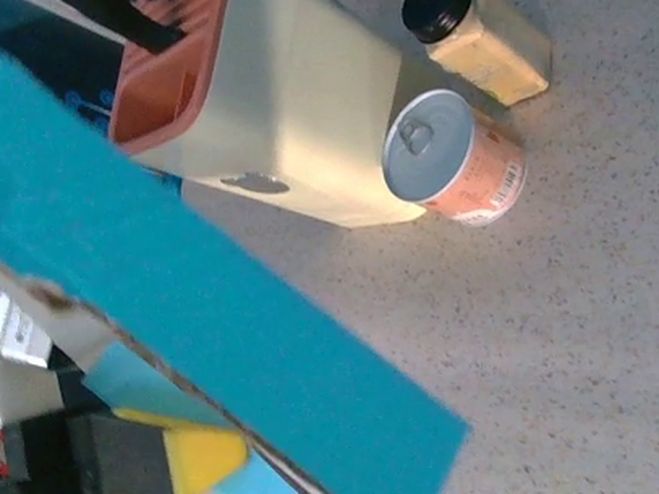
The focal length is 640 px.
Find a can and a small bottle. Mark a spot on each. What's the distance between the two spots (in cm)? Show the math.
Can: at (450, 164), depth ≈ 38.9 cm
Small bottle: at (468, 26), depth ≈ 36.2 cm
Offset across the image ≈ 7.4 cm
Depth offset = 38.9 - 36.2 = 2.7 cm
Total distance = sqrt(offset across the image^2 + depth offset^2) = sqrt(7.4^2 + 2.7^2) = 7.9 cm
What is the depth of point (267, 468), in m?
0.285
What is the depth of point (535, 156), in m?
0.419
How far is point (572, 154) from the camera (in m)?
0.399
